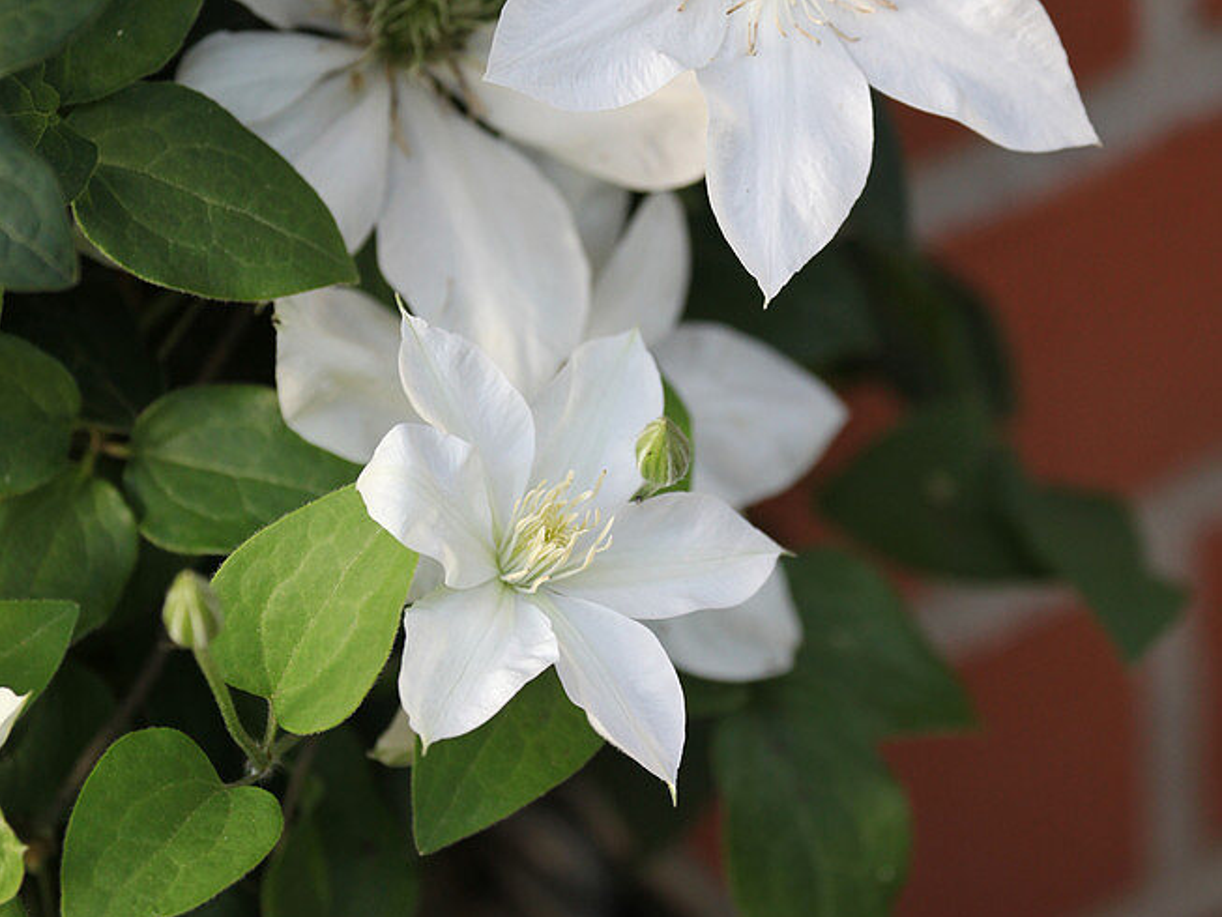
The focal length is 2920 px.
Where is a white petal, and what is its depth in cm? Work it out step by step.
Location: (480, 240)
Edge pixels: (401, 87), (552, 367)
Size in the image = √((552 - 401)² + (367 - 87)²) = 318 px
Physical size ≈ 5.7 cm
Distance = focal length × physical size / size in the image = 2920 × 5.7 / 318 = 52.3 cm
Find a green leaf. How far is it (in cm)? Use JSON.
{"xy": [811, 835], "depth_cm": 58.8}
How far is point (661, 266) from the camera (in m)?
0.55
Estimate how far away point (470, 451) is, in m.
0.47
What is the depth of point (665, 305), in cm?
55.4
